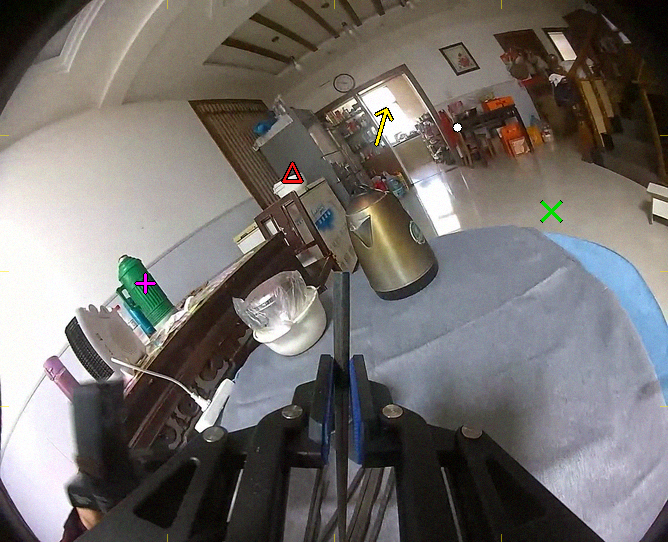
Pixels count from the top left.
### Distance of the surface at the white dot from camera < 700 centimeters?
yes

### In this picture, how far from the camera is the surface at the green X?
132 centimeters

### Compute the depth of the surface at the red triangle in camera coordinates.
269 centimeters

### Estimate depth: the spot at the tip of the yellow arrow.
350 centimeters

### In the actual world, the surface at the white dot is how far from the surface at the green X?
250 centimeters

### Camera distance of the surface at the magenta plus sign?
77 centimeters

